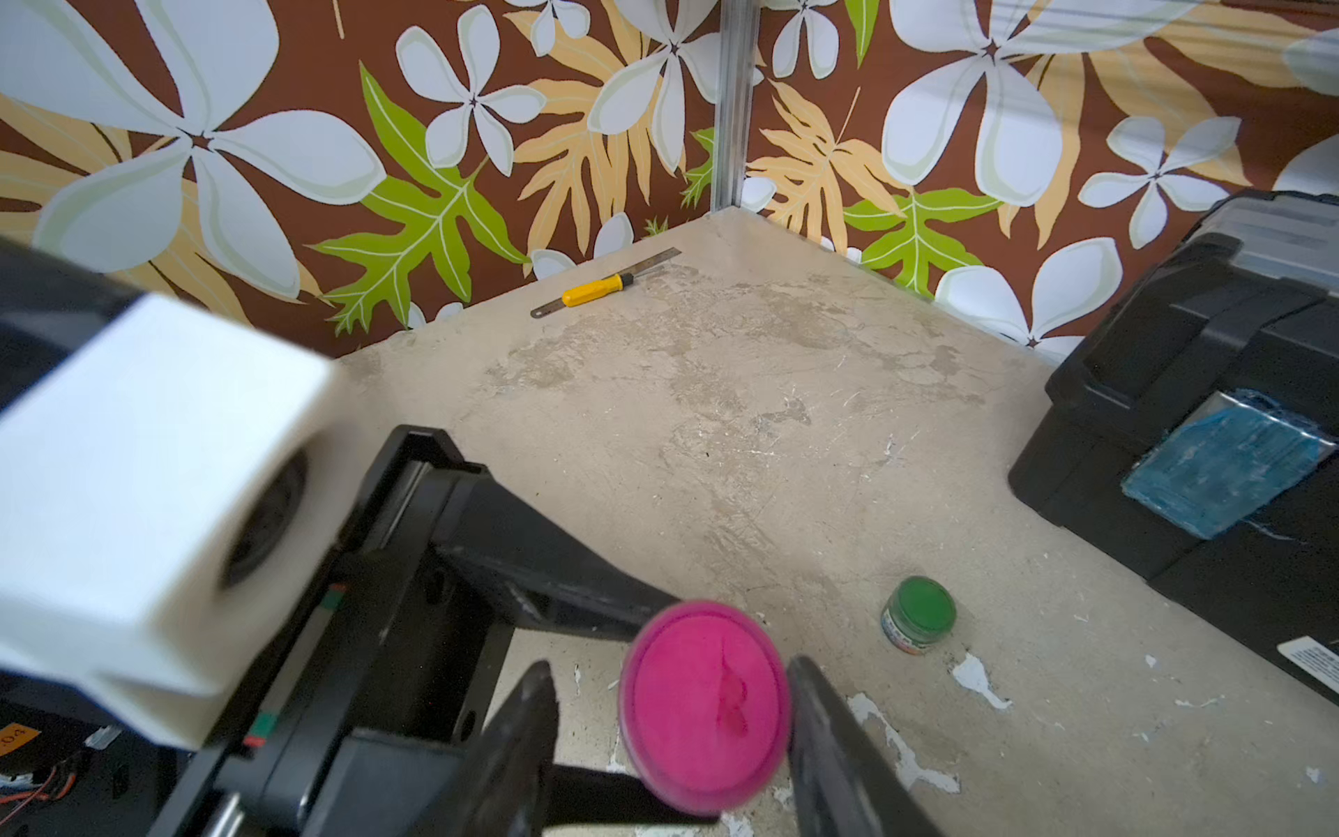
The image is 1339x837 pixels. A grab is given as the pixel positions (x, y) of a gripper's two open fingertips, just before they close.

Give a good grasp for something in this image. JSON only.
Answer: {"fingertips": [[873, 591], [952, 662]]}

